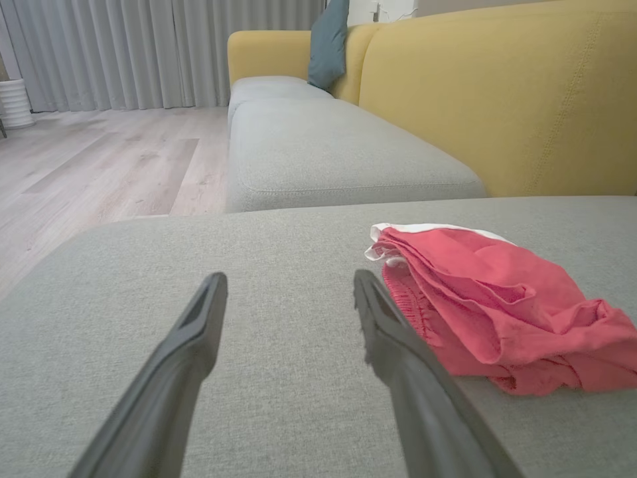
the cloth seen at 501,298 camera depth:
20.1 cm
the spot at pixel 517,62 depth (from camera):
69.9 cm
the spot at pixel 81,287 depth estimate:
29.9 cm
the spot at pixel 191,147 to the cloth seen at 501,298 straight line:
217.9 cm
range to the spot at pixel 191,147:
206.4 cm
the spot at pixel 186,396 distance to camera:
6.6 cm
